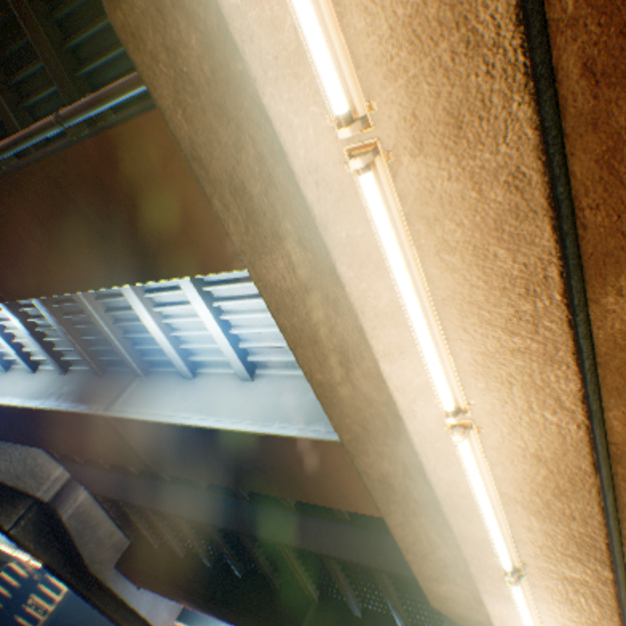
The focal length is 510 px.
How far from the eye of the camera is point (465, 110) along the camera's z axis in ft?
9.07

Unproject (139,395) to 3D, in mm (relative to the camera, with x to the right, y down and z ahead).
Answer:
(-4067, 1933, 11775)

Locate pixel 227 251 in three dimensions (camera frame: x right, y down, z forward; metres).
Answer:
(-1.08, -0.76, 6.40)

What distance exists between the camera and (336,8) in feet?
8.88

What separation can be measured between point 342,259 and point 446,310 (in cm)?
83

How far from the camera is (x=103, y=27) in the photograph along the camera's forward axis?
7022mm

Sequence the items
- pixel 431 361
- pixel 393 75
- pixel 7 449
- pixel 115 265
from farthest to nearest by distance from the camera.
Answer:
pixel 7 449, pixel 115 265, pixel 431 361, pixel 393 75

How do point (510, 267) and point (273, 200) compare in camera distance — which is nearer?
point (510, 267)

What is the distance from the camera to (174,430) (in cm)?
1058

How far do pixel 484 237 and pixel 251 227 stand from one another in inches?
91.5

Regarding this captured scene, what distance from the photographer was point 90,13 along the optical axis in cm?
707

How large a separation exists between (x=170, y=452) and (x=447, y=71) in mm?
10626

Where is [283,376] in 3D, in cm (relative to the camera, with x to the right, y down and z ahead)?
(-60, 127, 1014)

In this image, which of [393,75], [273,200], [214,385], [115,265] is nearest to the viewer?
[393,75]

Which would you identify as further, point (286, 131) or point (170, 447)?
point (170, 447)

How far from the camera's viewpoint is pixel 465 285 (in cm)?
347

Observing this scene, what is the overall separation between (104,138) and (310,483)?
6.76 meters

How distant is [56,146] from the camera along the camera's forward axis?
7.74 m

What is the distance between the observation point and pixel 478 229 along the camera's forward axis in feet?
10.4

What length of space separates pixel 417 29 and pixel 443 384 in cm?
245

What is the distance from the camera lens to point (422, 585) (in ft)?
27.3

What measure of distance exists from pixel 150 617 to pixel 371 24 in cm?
2855

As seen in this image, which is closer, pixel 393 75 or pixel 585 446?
pixel 393 75
